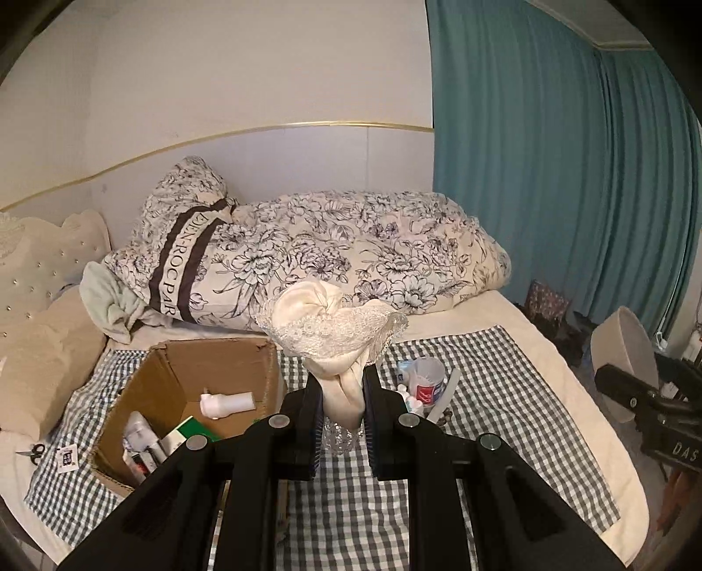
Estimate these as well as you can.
Work out how far the cardboard box at (184, 387) is from the camera's viewpoint. Roughly is fine. 0.43 m
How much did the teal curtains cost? Can't tell from the photo.
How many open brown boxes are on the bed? There is one open brown box on the bed.
Distance from camera: which is greater, the flowered quilt at (351, 251) or the white bottle at (226, 403)? The flowered quilt
Is the spot at (441, 106) nearer the camera than the checked cloth at (505, 395) is? (Y/N) N
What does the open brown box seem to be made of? It seems to be made of cardboard.
